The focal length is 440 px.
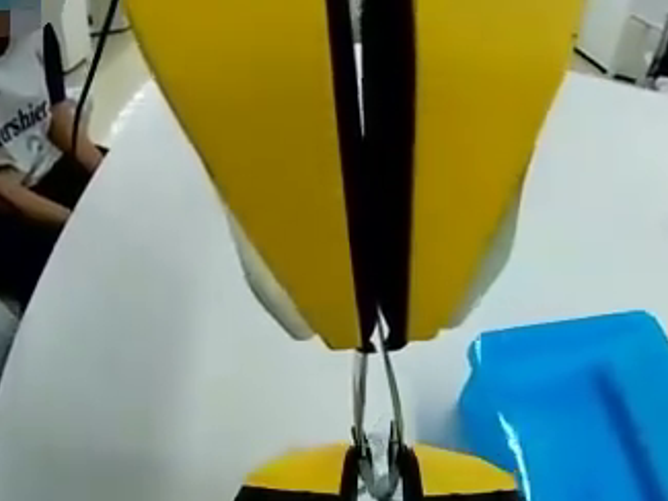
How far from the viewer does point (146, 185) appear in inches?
14.08

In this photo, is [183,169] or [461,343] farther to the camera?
[183,169]

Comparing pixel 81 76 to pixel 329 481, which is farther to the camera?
pixel 81 76

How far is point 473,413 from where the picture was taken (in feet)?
0.62

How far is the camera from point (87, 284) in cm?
27.1

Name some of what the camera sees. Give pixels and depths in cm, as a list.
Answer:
- blue container (629, 450): 18.7 cm

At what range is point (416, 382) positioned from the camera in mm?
230

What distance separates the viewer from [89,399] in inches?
8.24

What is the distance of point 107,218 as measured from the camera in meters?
0.32

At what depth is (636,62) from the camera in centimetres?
281.9

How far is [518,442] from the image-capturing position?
0.20m

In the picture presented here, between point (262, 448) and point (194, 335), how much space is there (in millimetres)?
82

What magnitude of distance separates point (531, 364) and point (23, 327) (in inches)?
12.58

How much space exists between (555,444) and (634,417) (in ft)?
0.18

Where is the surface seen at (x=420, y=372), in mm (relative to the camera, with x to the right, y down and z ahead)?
(48, 69, 235)

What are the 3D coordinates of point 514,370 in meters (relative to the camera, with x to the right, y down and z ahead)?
(0.094, 0.064, 0.210)

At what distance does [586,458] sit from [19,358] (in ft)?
1.13
